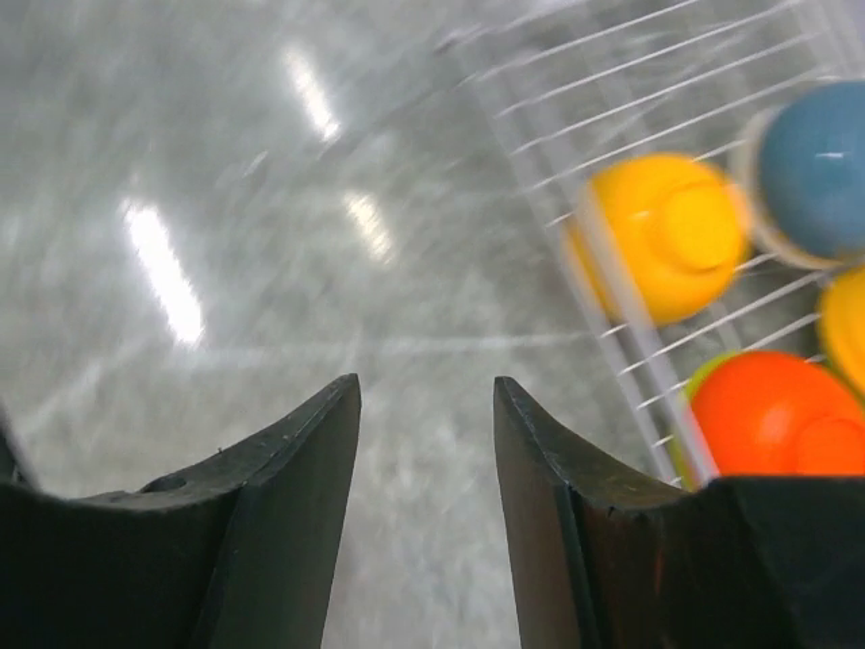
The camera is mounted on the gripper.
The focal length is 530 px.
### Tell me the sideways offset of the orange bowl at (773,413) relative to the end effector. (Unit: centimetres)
Right: 19.0 centimetres

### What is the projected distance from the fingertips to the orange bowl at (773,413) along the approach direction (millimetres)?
70 millimetres

